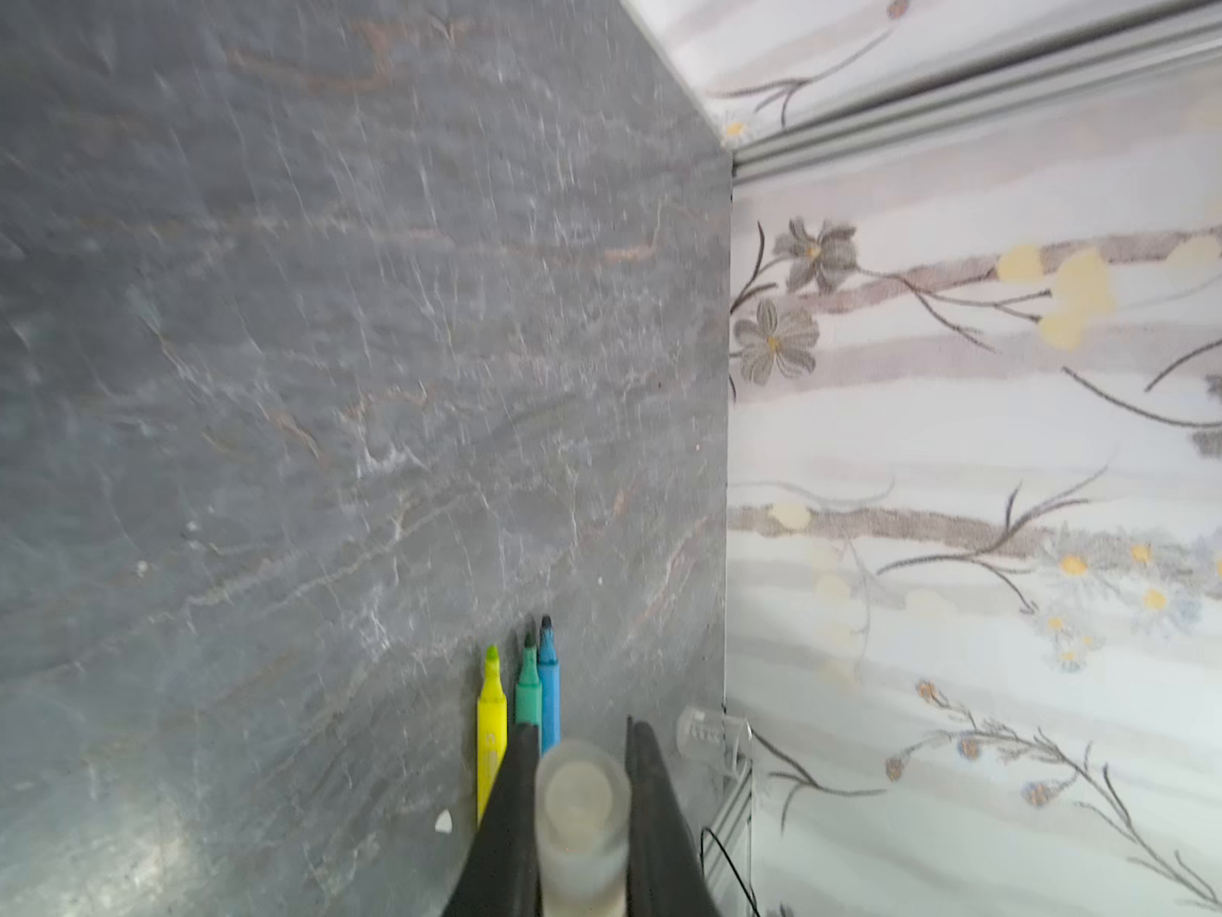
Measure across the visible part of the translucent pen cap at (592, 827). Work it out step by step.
Real size ≈ 1.2 cm
Endpoints: (535, 827), (628, 827)
Size in the image = 628 - 535 = 93 px
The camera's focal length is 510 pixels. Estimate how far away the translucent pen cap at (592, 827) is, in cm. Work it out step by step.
Depth = focal length * real size / size in the image = 510 * 1.2 / 93 = 6.6 cm
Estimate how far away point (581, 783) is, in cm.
7.6
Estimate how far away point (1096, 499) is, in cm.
49.3
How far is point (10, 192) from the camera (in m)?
0.128
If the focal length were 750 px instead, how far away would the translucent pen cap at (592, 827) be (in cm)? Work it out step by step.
Depth = focal length * real size / size in the image = 750 * 1.2 / 93 = 9.7 cm
